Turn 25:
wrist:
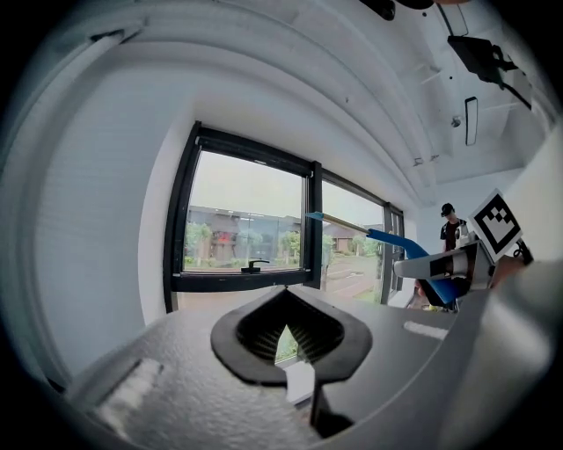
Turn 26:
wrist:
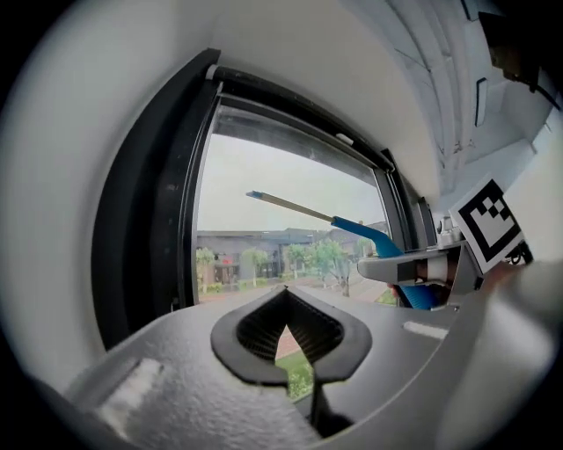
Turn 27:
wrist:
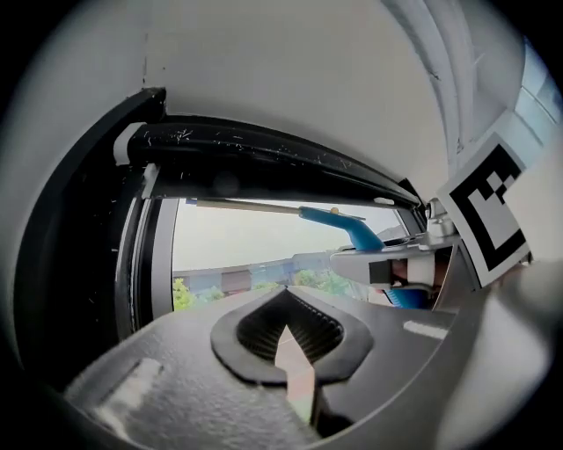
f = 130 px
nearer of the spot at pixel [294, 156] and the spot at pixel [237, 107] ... the spot at pixel [294, 156]
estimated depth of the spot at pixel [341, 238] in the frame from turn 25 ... 46.6 inches
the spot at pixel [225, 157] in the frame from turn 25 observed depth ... 30.0 inches
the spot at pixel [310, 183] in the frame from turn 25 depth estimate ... 39.5 inches
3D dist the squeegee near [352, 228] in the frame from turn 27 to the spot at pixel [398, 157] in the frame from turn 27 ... 17.4 inches
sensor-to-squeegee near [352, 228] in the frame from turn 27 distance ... 5.6 inches
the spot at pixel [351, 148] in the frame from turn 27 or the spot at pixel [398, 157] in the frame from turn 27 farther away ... the spot at pixel [398, 157] in the frame from turn 27
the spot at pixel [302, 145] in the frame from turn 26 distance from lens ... 15.1 inches
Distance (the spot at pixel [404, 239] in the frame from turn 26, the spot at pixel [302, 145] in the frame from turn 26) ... 24.1 inches
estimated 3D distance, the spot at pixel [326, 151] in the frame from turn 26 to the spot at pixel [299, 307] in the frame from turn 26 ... 19.8 inches
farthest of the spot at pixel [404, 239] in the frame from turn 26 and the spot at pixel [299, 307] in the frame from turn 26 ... the spot at pixel [404, 239] in the frame from turn 26
